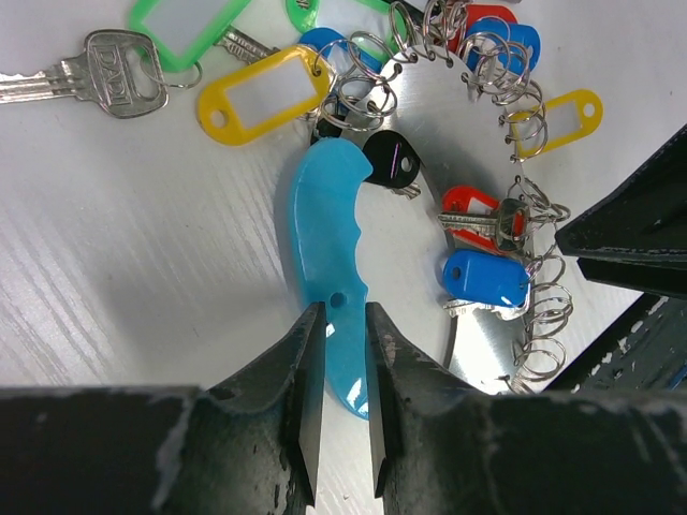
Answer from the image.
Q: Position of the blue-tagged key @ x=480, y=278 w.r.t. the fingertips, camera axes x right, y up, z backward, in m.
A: (0.060, 0.010, -0.036)
